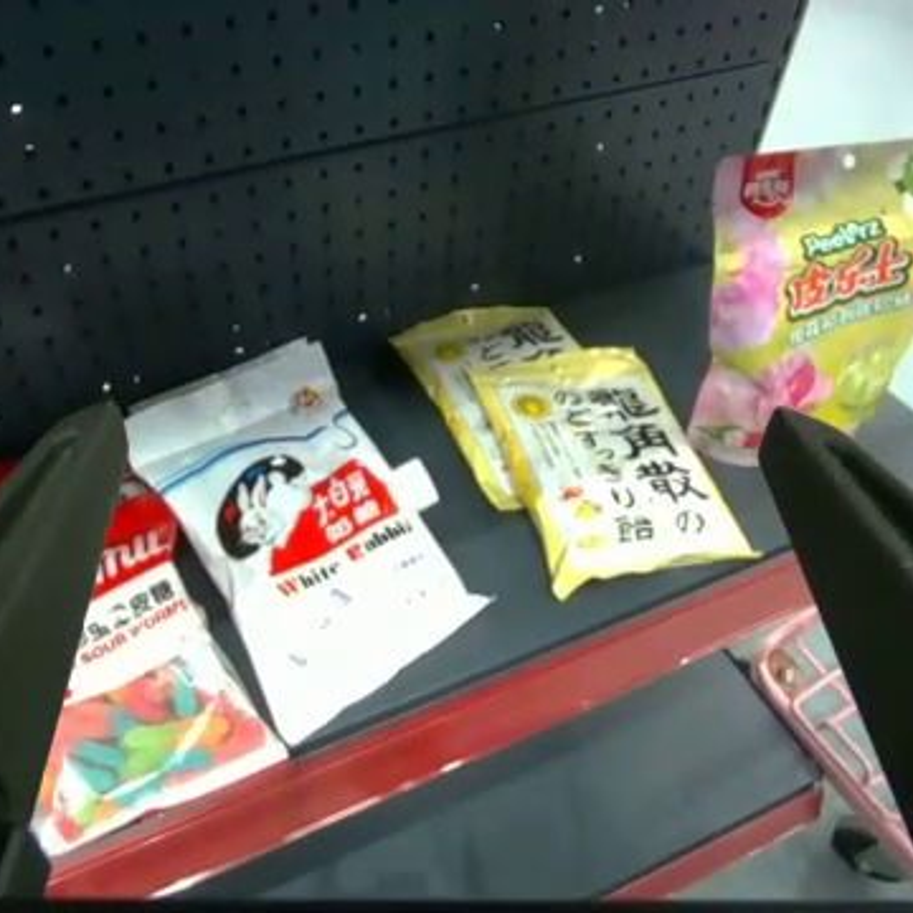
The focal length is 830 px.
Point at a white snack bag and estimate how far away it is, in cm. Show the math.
Location: (333, 574)
Edges: (197, 383), (390, 678)
Span in the image = sqrt((390 - 197)**2 + (678 - 383)**2) = 353 px
Physical span ~ 21.6 cm
Distance from the camera = focal length * physical span / span in the image = 830 * 21.6 / 353 = 50.8 cm
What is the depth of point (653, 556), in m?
0.502
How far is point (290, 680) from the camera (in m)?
0.445
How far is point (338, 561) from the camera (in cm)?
47.3
